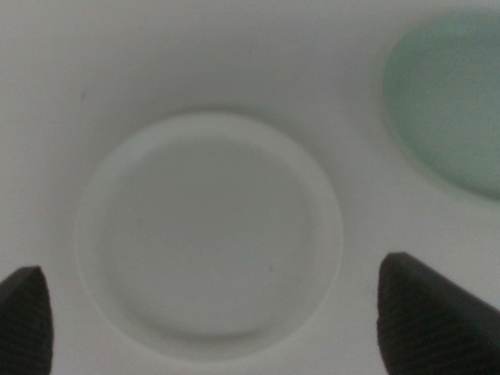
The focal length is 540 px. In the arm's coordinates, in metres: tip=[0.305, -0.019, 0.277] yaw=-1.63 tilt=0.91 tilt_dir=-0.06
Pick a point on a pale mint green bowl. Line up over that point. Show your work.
Pale mint green bowl: at (482, 73)
Where the gripper would land: below the picture
Error right in the picture: about 0.224 m
Error up in the picture: about 0.242 m
Picture right, in the arm's axes = (cos(yaw), sin(yaw)) = (cos(-1.63), sin(-1.63)) = (-0.059, -0.998)
Picture up, in the arm's axes = (-sin(yaw), cos(yaw)) = (0.998, -0.059)
Move = error right * picture right + error up * picture up = 0.224 * (-0.059, -0.998) + 0.242 * (0.998, -0.059) = (0.228, -0.238) m
Target = tip + move = (0.305, -0.019) + (0.228, -0.238) = (0.533, -0.257) m
Length of the move = sqrt(0.228^2 + (-0.238)^2) = 0.330 m
Already lined up (within 0.02 m)? 0.330 >= 0.02, so no
